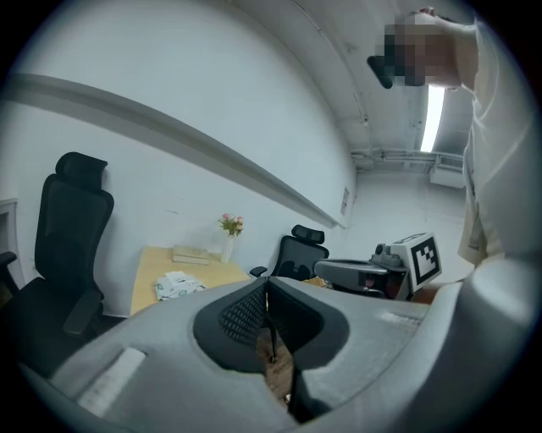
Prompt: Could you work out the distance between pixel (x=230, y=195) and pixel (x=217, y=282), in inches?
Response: About 24.9 inches.

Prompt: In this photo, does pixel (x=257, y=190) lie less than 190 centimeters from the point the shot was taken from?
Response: Yes

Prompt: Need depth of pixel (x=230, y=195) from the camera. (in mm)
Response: Approximately 978 millimeters.

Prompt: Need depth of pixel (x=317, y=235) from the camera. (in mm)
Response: Maybe 1312 millimeters.

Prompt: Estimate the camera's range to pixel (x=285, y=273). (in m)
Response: 1.281 meters.

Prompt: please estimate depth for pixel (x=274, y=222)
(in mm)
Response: Approximately 1361 millimeters.

